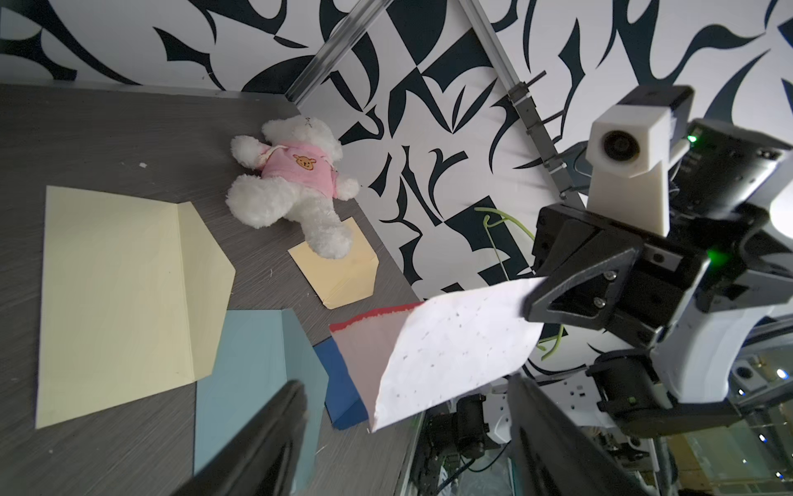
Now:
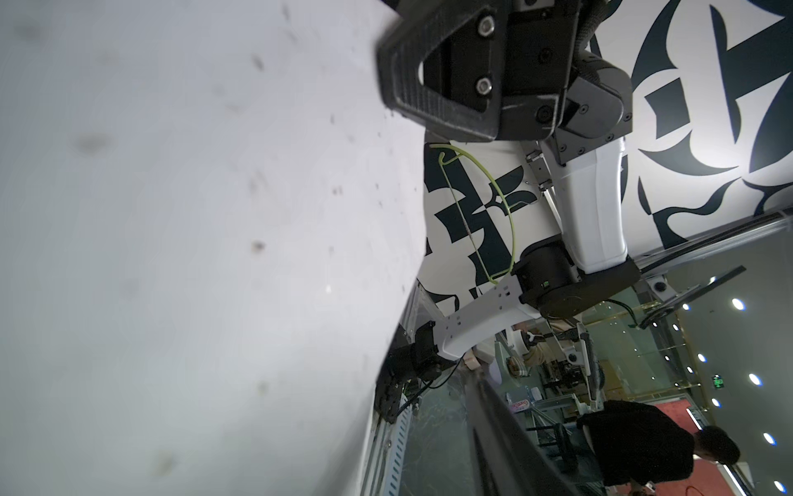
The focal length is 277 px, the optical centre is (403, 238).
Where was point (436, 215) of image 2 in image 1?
[479, 273]
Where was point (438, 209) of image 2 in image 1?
[482, 268]
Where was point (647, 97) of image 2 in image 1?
hidden
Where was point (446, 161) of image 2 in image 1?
[491, 224]
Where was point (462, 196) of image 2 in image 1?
[507, 257]
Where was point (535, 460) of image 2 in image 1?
on the gripper
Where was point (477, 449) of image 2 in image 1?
on the gripper
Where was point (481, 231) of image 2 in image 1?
hidden
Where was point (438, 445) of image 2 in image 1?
out of view
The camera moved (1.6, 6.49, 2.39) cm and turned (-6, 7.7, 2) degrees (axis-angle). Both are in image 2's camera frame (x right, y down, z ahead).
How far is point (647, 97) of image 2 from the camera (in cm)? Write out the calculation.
Match in image 1: hidden, so can't triangulate
Estimated depth ≈ 57.4 cm
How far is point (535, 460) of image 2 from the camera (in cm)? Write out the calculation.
Match in image 1: it moves with the camera, so can't triangulate
Estimated depth ≈ 6.1 cm
